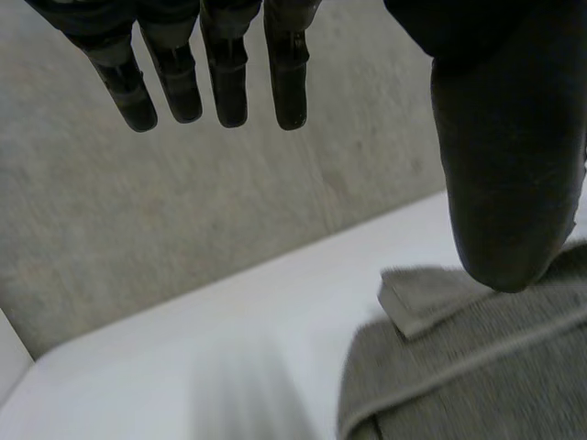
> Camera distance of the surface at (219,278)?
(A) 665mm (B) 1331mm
A
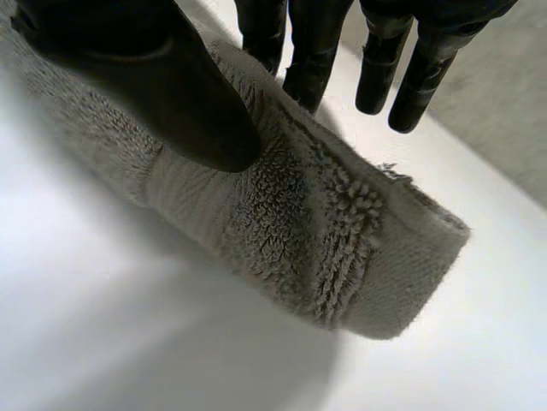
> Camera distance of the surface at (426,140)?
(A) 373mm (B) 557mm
B
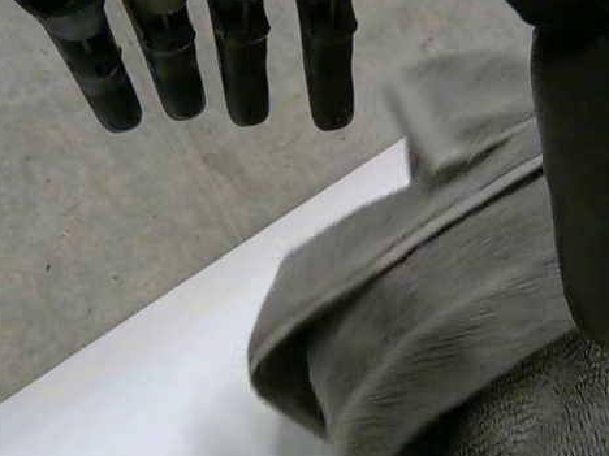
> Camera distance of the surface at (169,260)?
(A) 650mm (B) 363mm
A
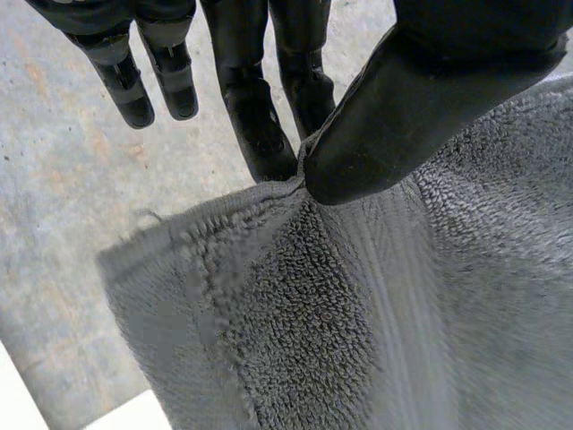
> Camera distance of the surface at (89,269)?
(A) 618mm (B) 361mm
A
